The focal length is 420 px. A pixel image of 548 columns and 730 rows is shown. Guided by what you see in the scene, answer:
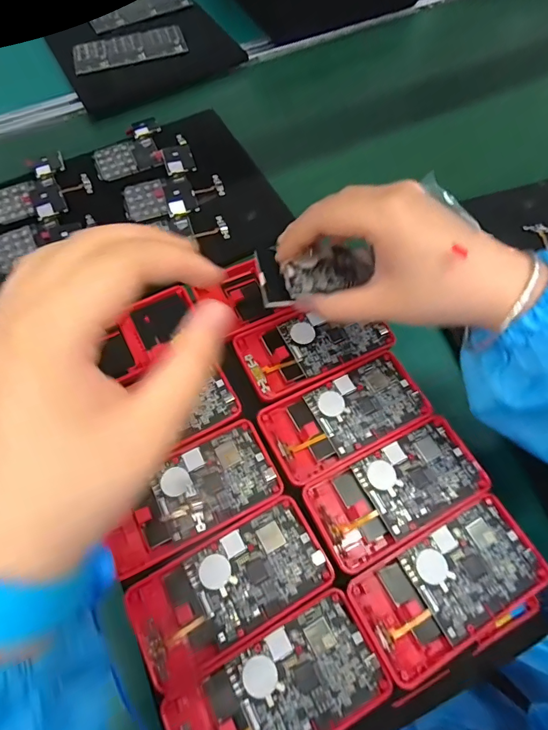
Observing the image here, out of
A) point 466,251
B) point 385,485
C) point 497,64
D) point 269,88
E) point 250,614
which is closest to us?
point 466,251

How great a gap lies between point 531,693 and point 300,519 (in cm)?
27.8

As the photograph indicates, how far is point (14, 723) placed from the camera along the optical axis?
0.410 feet

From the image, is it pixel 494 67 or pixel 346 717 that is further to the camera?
pixel 494 67

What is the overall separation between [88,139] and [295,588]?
649mm

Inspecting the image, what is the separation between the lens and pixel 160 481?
0.963ft

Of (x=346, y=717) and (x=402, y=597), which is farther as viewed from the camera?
(x=402, y=597)

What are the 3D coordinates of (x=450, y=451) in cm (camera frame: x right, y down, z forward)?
(12.8, 6.3, 30.4)

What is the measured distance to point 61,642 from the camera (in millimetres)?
150

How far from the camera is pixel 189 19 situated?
0.670 metres

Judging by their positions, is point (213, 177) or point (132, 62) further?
point (132, 62)

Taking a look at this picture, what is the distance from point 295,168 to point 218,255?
60.4cm

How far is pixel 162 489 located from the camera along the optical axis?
29.2 centimetres

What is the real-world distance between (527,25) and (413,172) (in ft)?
1.222

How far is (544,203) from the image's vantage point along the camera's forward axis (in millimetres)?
469

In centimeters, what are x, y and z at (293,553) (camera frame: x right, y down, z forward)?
(1.2, 12.2, 27.2)

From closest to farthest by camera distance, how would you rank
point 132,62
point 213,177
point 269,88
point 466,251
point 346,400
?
point 466,251, point 346,400, point 213,177, point 132,62, point 269,88

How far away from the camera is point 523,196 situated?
0.482 metres

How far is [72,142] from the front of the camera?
60.6 cm

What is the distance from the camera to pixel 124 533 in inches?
11.16

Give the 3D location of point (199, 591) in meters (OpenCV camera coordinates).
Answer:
(-0.046, 0.141, 0.261)

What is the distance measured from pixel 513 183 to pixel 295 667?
1316mm

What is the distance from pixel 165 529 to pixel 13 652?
147 millimetres
